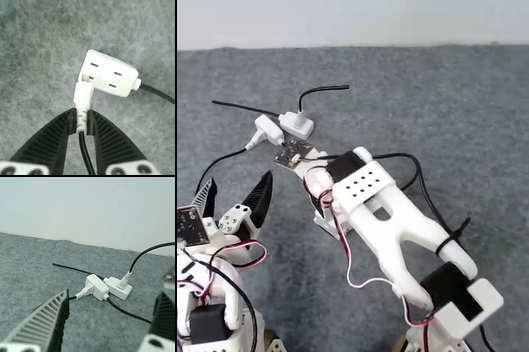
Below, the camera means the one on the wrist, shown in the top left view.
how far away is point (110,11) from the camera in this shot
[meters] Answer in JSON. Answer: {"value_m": 0.138}
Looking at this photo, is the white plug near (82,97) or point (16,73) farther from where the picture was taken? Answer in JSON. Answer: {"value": "point (16,73)"}
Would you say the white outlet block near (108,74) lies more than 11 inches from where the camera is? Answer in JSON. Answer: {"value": false}
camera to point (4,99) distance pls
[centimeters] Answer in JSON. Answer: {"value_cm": 17.8}
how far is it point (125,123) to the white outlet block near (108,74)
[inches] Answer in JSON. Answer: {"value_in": 2.8}
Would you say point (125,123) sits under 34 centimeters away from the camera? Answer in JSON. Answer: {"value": true}
